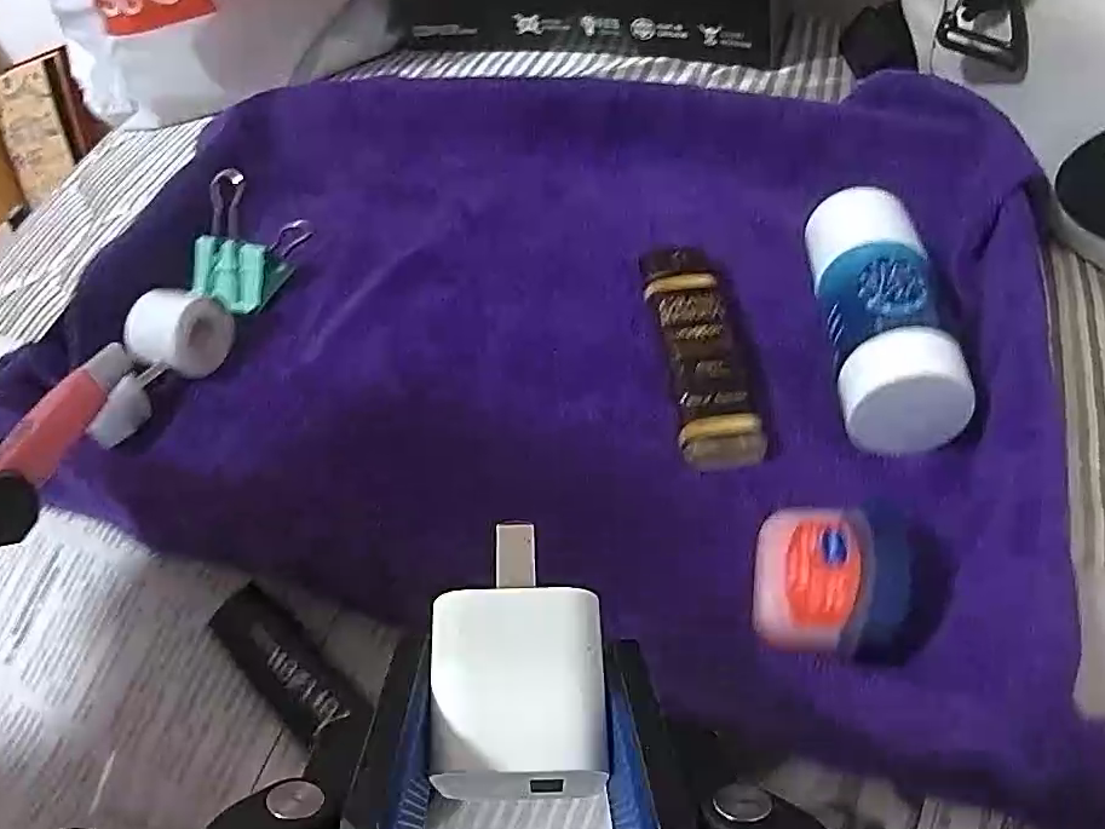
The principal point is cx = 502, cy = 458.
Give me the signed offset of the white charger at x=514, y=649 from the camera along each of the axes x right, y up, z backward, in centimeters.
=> (-0.1, -2.5, -10.5)
